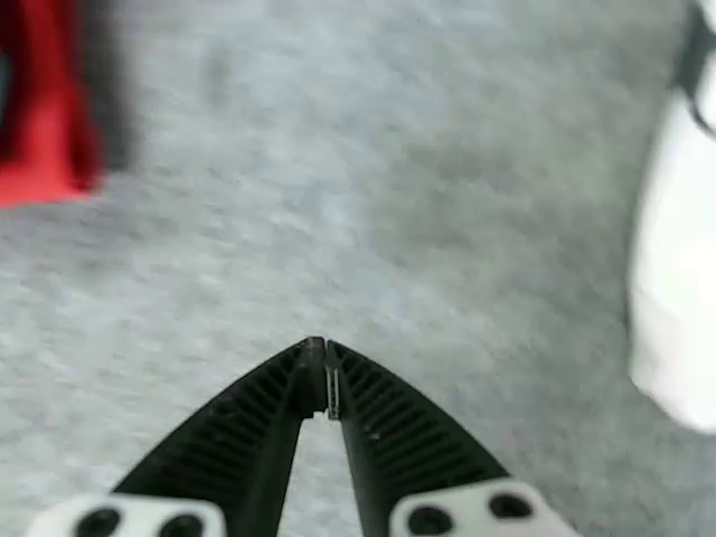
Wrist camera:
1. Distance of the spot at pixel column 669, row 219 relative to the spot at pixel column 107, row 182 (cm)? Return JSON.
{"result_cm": 15.7}
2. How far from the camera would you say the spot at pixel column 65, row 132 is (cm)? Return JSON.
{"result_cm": 12.5}
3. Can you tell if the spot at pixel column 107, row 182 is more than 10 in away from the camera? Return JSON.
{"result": false}
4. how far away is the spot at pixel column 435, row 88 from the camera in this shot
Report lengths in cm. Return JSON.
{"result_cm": 13.5}
